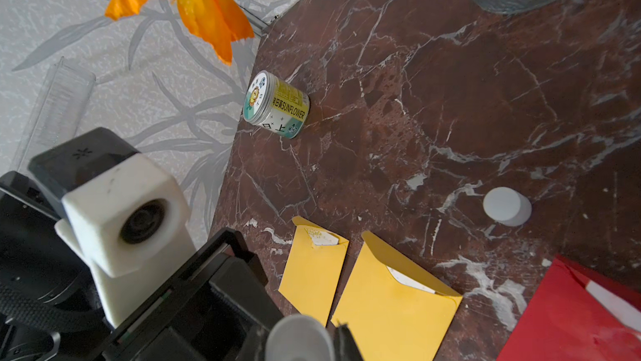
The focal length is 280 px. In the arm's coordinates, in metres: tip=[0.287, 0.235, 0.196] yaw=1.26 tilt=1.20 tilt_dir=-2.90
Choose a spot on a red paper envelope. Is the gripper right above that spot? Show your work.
Red paper envelope: pixel (601, 359)
Going straight down, the gripper lands at: (299, 337)
Offset right in the image: about 0.041 m
Offset up in the image: about -0.011 m
Image right, in the arm's axes = (cos(yaw), sin(yaw)) = (cos(1.26), sin(1.26)) = (0.306, 0.952)
Image up, in the arm's axes = (-sin(yaw), cos(yaw)) = (-0.952, 0.306)
Move = offset right * image right + offset up * image up = 0.041 * (0.306, 0.952) + (-0.011) * (-0.952, 0.306) = (0.023, 0.036) m
Target = tip + move = (0.287, 0.235) + (0.023, 0.036) = (0.310, 0.271) m
Length of the move = sqrt(0.023^2 + 0.036^2) = 0.043 m
Lined up (within 0.02 m)? 0.043 >= 0.02, so no
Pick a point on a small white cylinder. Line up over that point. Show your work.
Small white cylinder: pixel (507, 207)
Going straight down, the gripper lands at: (299, 337)
Offset right in the image: about 0.024 m
Offset up in the image: about 0.075 m
Image right, in the arm's axes = (cos(yaw), sin(yaw)) = (cos(1.26), sin(1.26)) = (0.306, 0.952)
Image up, in the arm's axes = (-sin(yaw), cos(yaw)) = (-0.952, 0.306)
Move = offset right * image right + offset up * image up = 0.024 * (0.306, 0.952) + 0.075 * (-0.952, 0.306) = (-0.064, 0.046) m
Target = tip + move = (0.287, 0.235) + (-0.064, 0.046) = (0.223, 0.281) m
Length of the move = sqrt((-0.064)^2 + 0.046^2) = 0.079 m
Already lined up (within 0.02 m)? 0.079 >= 0.02, so no
